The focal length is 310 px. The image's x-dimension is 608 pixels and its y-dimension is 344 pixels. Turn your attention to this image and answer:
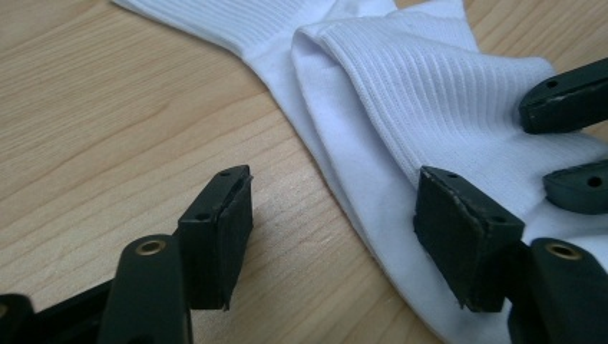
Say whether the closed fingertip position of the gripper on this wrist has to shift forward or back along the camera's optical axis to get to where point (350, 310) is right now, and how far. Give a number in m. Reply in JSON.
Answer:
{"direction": "back", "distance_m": 0.019}

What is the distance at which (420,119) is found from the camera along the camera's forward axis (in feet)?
0.33

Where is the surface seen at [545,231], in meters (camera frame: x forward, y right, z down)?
(0.091, 0.071, 0.017)

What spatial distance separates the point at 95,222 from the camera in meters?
0.11

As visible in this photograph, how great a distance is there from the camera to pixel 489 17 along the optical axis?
0.17m

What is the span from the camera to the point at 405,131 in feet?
0.33

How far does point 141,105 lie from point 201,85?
2.7 cm

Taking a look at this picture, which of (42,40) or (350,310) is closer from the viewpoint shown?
(350,310)

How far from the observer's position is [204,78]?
0.14 m

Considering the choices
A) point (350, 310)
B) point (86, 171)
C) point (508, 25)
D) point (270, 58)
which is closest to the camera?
point (350, 310)

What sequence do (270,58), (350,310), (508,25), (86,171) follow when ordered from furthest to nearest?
(508,25)
(270,58)
(86,171)
(350,310)

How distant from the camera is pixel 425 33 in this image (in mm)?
122

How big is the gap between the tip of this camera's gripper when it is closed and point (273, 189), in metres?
0.02

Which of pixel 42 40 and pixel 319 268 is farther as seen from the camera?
pixel 42 40

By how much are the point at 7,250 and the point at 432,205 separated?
13.4cm

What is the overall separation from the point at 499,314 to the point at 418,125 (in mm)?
58

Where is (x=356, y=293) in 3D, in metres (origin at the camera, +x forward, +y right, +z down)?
(0.097, 0.016, 0.038)

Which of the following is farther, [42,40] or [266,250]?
[42,40]

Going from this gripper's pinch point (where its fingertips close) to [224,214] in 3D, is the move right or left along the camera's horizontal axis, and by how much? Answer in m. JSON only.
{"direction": "left", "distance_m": 0.028}

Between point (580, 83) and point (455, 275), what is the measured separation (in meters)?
0.07

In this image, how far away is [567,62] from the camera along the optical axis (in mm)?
153

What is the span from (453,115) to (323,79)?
4.5 cm

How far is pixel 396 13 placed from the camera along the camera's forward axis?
0.13m

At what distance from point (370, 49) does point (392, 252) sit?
65 millimetres

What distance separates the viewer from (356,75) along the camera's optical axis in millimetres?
99

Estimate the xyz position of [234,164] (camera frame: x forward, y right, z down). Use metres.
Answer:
(0.120, -0.027, -0.003)

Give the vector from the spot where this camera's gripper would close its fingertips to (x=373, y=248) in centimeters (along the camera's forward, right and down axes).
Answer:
(-1.3, 1.3, 1.7)
